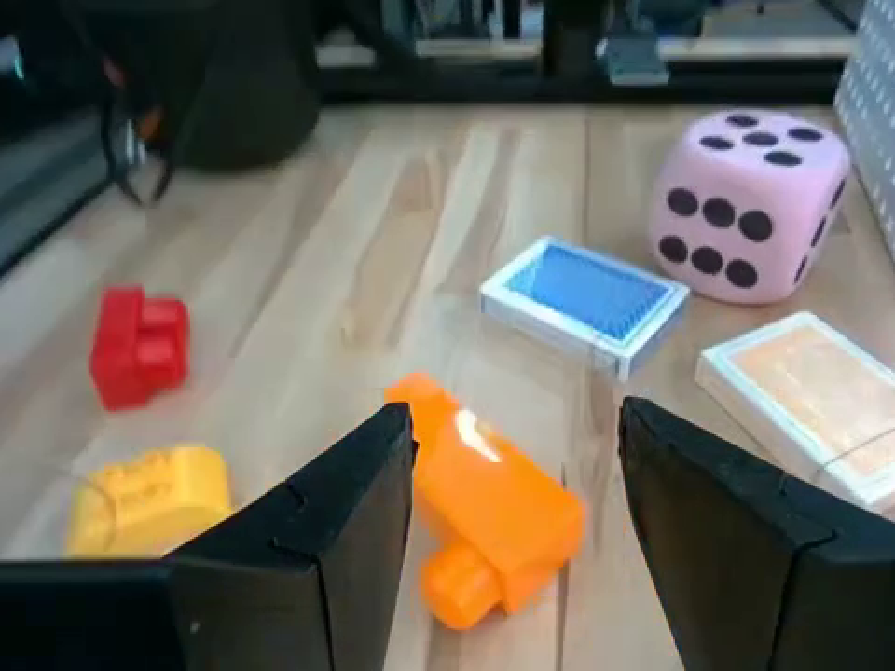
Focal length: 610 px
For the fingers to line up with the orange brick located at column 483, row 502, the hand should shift 0.6 centimetres to the left.
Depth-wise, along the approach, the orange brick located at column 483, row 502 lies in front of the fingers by 8.4 centimetres.
